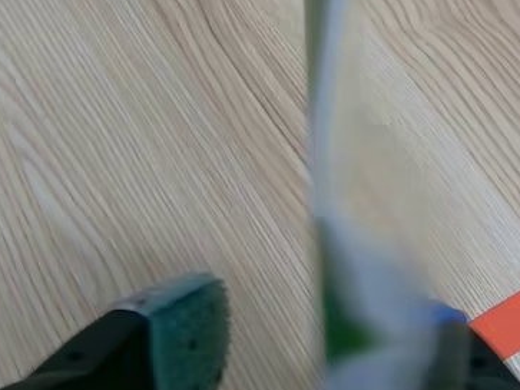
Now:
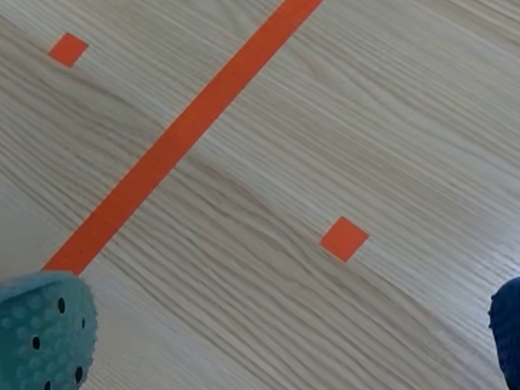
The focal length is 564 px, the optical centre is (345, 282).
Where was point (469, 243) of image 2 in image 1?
out of view
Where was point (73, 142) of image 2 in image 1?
out of view
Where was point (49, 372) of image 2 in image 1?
on the gripper
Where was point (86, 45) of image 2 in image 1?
out of view
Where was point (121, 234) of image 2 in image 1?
out of view
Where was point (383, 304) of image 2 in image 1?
out of view
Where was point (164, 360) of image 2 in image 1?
out of view
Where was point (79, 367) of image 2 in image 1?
on the gripper
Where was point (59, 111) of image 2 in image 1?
out of view
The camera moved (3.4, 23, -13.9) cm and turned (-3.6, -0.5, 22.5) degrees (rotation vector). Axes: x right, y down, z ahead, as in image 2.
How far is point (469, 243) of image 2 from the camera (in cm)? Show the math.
Same point in image 1: out of view, so can't triangulate
Depth by eye ~ 29.7 cm
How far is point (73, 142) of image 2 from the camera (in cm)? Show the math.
Same point in image 1: out of view, so can't triangulate
Depth by eye ~ 33.2 cm
